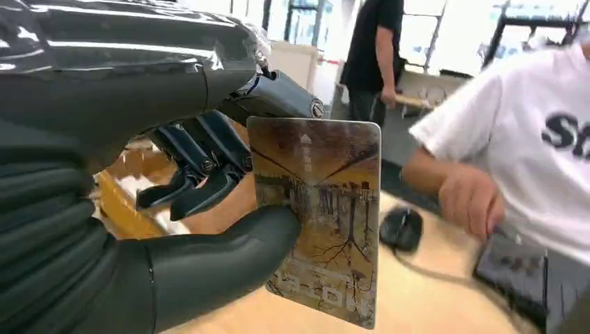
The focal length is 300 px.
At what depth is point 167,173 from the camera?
15.07 inches

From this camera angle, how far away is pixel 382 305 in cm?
38.5

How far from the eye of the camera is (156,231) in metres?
0.264
